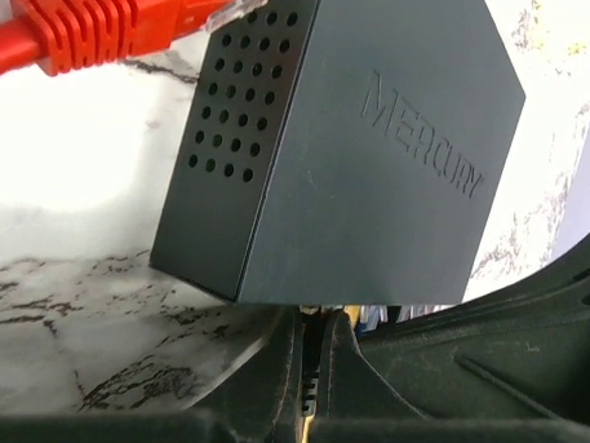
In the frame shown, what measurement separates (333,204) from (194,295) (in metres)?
0.040

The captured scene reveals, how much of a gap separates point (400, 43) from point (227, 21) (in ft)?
0.145

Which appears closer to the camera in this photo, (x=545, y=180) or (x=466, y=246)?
(x=466, y=246)

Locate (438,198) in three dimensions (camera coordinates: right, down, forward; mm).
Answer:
(47, -8, 162)

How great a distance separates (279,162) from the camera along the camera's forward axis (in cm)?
9.5

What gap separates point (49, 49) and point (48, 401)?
0.063 metres

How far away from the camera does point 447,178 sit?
6.45 inches

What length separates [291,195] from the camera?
100mm

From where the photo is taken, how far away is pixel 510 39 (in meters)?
0.267

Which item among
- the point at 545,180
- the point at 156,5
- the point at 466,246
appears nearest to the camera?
the point at 156,5

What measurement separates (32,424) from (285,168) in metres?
0.069

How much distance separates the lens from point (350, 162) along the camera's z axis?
0.114m

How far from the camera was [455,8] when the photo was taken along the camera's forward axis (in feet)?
0.453

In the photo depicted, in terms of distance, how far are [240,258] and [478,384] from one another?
0.102m

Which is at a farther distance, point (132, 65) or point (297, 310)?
point (297, 310)

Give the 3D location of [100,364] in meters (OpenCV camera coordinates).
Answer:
(-0.040, 0.029, 0.105)

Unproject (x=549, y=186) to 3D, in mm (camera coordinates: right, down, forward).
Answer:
(249, -35, 476)

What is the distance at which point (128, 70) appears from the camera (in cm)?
9.6

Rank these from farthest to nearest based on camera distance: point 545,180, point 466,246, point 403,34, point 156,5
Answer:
point 545,180 → point 466,246 → point 403,34 → point 156,5

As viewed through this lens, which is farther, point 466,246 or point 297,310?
point 466,246

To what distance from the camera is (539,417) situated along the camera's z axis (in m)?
0.151

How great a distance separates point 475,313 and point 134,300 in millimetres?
106

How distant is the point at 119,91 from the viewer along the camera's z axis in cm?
9.5
